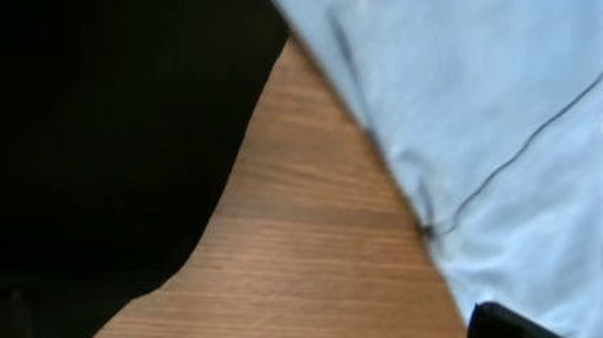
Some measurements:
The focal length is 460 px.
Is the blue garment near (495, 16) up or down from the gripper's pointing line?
In the end effector's frame, pointing straight at the blue garment near (495, 16) requires the gripper to move up.

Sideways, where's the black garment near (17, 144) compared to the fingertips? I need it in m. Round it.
Roughly 0.09 m left for the black garment near (17, 144).

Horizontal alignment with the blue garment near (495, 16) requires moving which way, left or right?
Hmm, right.

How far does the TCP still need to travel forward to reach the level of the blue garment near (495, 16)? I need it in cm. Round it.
About 12 cm, forward only.

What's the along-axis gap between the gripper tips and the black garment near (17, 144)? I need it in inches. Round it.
I'd say 3 in.

